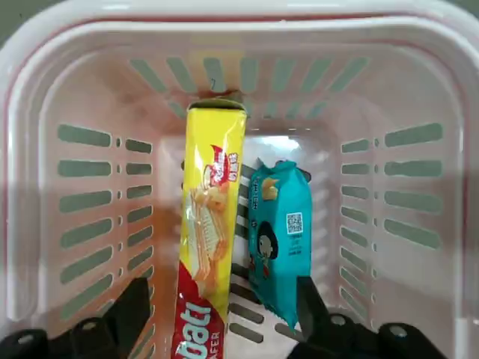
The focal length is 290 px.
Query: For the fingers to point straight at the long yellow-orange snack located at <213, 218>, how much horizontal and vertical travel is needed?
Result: 0.006 metres to the left / 0.033 metres up
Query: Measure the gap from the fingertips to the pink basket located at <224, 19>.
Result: about 0.124 metres
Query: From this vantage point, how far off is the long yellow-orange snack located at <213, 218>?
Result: about 0.159 metres
